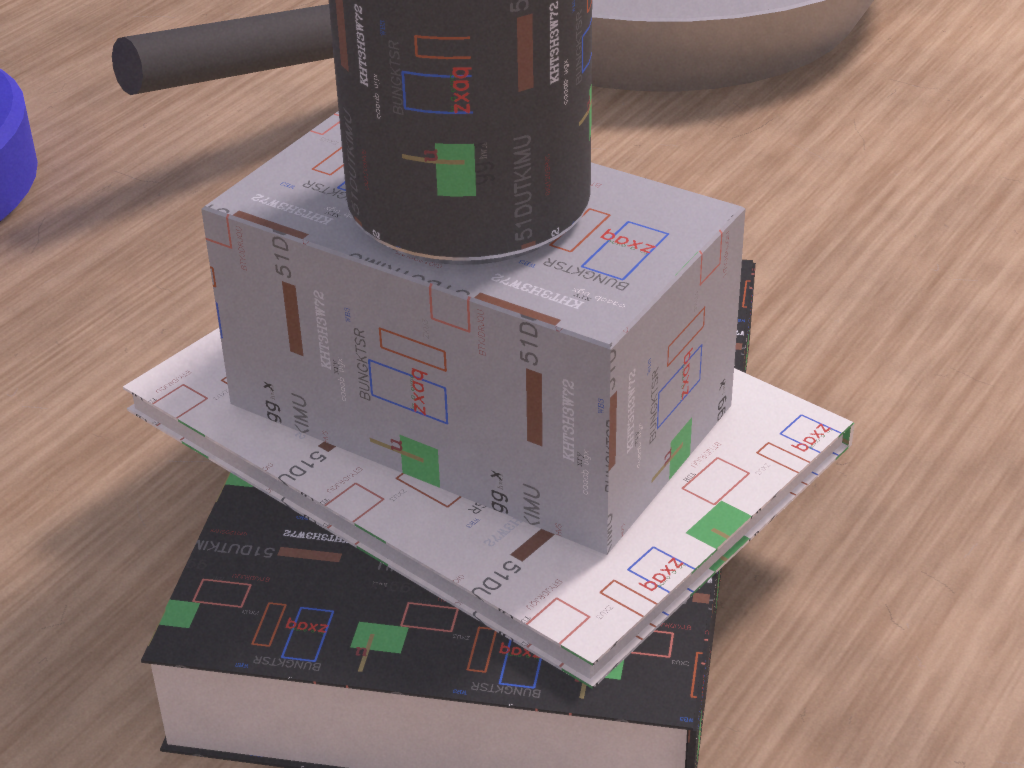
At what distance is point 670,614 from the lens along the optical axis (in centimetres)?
46.4

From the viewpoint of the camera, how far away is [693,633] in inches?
18.06

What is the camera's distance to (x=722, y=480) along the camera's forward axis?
0.492 metres

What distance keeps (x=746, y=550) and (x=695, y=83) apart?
0.292 m

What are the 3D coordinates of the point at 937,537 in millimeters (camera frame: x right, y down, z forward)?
(131, 47, 538)

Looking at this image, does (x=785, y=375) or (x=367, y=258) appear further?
(x=785, y=375)

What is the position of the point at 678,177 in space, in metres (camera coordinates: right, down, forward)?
(0.067, -0.084, 0.710)

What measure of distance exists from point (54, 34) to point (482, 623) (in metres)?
0.475

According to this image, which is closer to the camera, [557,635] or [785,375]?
[557,635]

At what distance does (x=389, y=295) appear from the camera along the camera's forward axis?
0.459 metres

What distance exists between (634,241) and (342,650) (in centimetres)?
13.2

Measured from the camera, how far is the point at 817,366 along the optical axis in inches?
23.94

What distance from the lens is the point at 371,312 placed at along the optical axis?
467 millimetres

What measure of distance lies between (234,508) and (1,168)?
0.246 meters

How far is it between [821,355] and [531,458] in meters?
0.184

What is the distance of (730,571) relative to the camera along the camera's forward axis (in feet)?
1.733

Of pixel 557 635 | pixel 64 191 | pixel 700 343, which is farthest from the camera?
pixel 64 191

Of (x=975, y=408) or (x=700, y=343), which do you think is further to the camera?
(x=975, y=408)

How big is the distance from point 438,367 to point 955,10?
18.13 inches

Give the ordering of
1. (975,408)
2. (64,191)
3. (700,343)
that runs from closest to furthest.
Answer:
1. (700,343)
2. (975,408)
3. (64,191)

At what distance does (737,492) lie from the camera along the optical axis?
19.22 inches

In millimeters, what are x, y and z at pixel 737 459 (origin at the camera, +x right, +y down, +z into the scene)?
(64, 22, 499)

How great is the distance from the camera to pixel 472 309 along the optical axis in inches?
17.52
